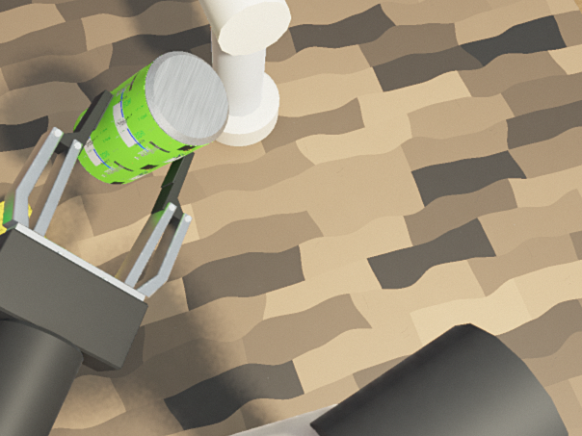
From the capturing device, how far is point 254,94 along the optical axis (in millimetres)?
765

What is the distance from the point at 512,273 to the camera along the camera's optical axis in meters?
0.78

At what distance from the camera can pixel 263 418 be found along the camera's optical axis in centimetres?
70.3

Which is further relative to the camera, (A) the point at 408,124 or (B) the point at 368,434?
(A) the point at 408,124

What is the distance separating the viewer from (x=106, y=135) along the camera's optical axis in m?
0.52

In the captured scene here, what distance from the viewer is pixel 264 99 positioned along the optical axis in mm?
802

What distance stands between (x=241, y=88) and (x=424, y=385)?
1.620 feet

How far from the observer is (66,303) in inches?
18.10

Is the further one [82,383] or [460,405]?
[82,383]

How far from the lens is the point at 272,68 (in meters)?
0.86

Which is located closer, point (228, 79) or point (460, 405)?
point (460, 405)

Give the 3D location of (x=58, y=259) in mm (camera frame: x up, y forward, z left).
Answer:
(-26, 462, 145)

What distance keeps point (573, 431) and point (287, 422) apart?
1.599 ft

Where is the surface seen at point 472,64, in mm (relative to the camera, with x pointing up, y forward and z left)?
(182, 883, -216)

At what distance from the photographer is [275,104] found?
0.80 metres

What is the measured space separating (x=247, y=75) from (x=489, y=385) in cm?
49.0

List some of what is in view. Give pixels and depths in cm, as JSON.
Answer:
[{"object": "can", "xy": [156, 118], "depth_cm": 47.9}]

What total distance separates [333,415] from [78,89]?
0.63 m
